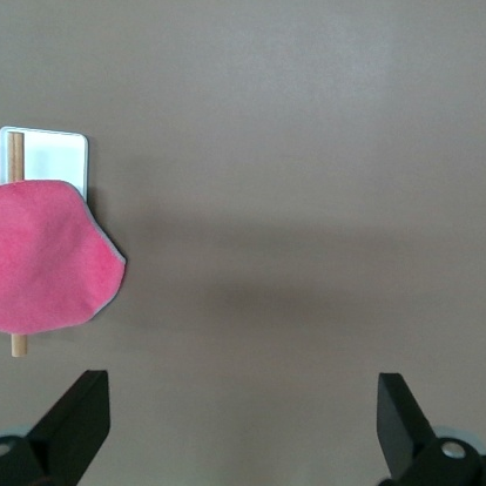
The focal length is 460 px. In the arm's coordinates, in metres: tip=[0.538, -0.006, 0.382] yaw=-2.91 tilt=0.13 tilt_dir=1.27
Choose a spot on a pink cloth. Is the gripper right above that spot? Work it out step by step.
Pink cloth: at (14, 257)
Where the gripper would land: (286, 198)
Gap right in the image ~ -0.267 m
Gap up in the image ~ -0.037 m
Image right, in the arm's axes = (cos(yaw), sin(yaw)) = (cos(-2.91), sin(-2.91)) = (-0.973, -0.230)
Image up, in the arm's axes = (-sin(yaw), cos(yaw)) = (0.230, -0.973)
Move = gap right * image right + gap up * image up = -0.267 * (-0.973, -0.230) + (-0.037) * (0.230, -0.973) = (0.251, 0.097) m
Goal = tip + move = (0.538, -0.006) + (0.251, 0.097) = (0.789, 0.091) m
Length of the move = sqrt(0.251**2 + 0.097**2) = 0.269 m
Lined up (within 0.02 m)? 0.269 >= 0.02, so no
